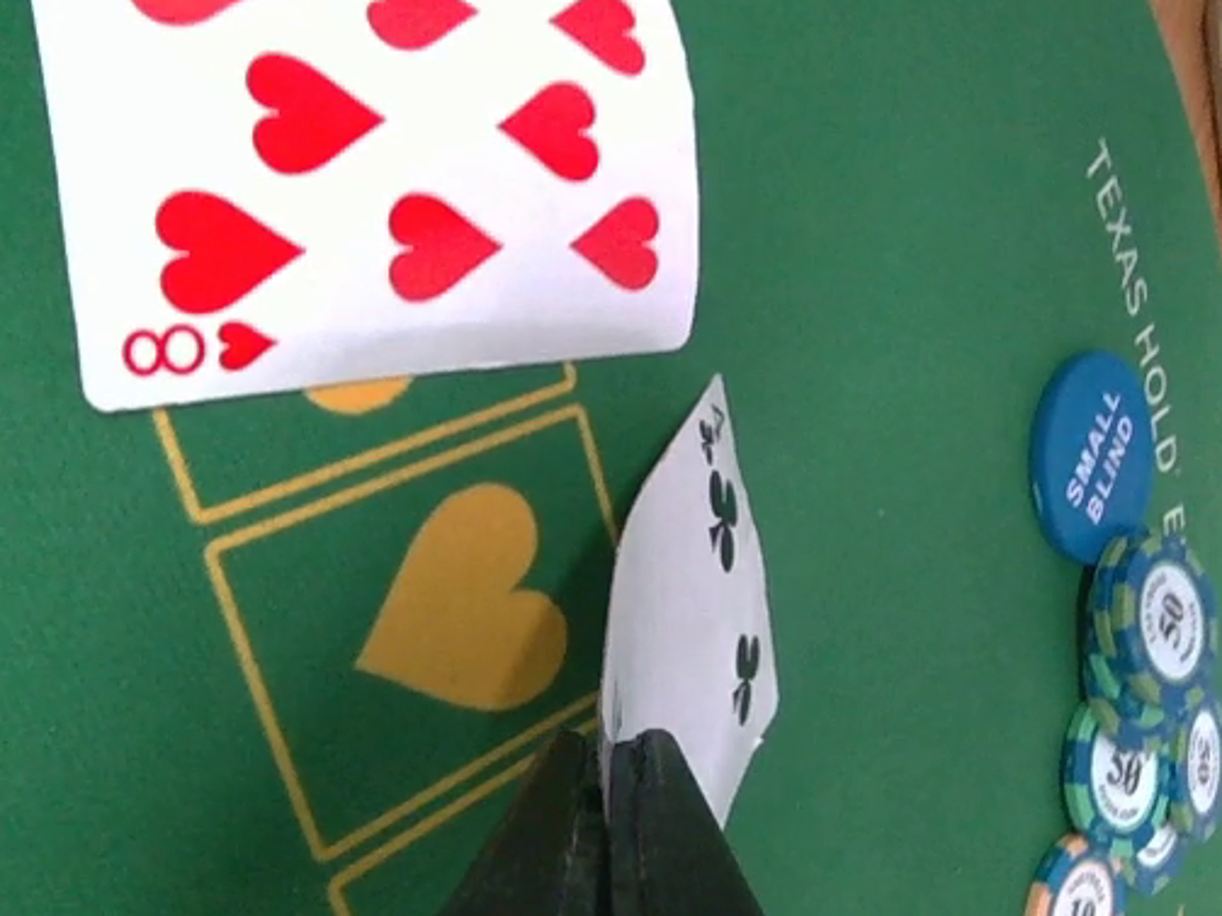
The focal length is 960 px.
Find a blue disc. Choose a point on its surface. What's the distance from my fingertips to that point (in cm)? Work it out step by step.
Where the fingertips would meet: at (616, 769), depth ≈ 9.6 cm
Blue disc: at (1092, 448), depth ≈ 21.3 cm
Forward = object depth - fingertip depth = 21.3 - 9.6 = 11.7 cm
Right of the fingertips ≈ 10.9 cm
Down from the fingertips ≈ -3.2 cm
Total distance = √(forward² + right² + down²) = √(11.7² + 10.9² + (-3.2)²) = 16.3 cm
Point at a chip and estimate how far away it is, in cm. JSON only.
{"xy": [1113, 788], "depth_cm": 22.0}
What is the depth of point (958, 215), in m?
0.189
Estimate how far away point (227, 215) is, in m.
0.104
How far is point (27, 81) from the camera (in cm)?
9.8
